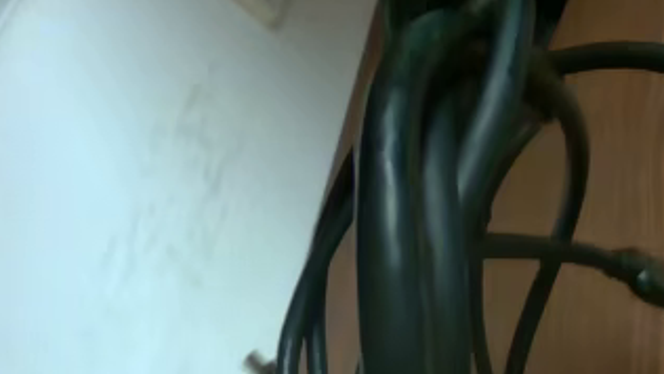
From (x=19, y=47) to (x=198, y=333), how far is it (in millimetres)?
296

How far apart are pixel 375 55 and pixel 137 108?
1.132 ft

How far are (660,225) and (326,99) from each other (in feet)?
1.602

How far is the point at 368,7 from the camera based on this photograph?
0.972 meters

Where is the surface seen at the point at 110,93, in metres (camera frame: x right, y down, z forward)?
(-0.204, -0.086, 0.671)

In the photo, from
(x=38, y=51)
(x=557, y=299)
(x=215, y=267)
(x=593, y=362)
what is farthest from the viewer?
(x=215, y=267)

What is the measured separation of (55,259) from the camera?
1.951 feet

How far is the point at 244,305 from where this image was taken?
2.306 ft

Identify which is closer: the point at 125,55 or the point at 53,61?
the point at 53,61

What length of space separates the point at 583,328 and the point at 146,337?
38.1cm

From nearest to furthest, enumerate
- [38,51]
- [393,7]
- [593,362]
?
1. [393,7]
2. [593,362]
3. [38,51]

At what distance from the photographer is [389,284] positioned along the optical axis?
0.066 meters

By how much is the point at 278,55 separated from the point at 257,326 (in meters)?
0.322

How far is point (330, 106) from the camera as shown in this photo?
0.869 m

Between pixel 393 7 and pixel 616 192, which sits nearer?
pixel 393 7

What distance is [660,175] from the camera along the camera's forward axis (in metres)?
0.482

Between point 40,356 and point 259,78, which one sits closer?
point 40,356

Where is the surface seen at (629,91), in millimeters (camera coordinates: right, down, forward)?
(248, -80, 549)

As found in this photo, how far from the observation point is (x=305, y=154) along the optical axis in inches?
32.11

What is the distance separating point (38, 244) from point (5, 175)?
6.2 cm

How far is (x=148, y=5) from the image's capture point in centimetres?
72.5

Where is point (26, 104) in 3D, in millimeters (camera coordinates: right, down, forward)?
(-256, -69, 615)

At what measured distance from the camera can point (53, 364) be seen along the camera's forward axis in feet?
1.867
